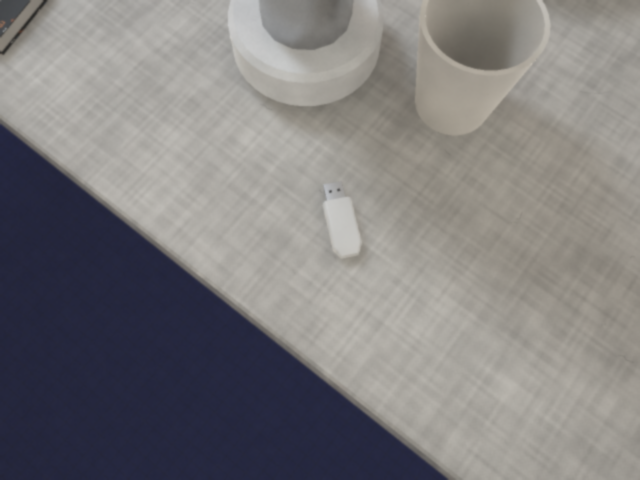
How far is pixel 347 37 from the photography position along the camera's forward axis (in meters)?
0.384

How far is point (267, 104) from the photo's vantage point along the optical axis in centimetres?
40.8

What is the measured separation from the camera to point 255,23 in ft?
1.269

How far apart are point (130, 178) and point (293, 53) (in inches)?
5.13

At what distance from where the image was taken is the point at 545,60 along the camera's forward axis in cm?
42.2

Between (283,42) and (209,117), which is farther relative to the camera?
(209,117)

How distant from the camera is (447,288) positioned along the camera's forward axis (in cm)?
36.7

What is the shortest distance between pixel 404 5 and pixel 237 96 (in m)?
0.139

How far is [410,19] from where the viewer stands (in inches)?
17.00

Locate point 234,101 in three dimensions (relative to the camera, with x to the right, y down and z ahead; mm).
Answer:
(-57, -93, 408)

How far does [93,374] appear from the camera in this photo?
1.222m

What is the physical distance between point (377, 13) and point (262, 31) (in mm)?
75

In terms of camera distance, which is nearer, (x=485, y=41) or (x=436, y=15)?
(x=436, y=15)

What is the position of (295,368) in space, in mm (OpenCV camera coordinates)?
(-50, 260, 1231)

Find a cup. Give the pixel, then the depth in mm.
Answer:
(475, 45), 389 mm

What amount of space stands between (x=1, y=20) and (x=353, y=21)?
0.783ft

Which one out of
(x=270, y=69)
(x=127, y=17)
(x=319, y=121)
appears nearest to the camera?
(x=270, y=69)

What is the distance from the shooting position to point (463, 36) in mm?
385
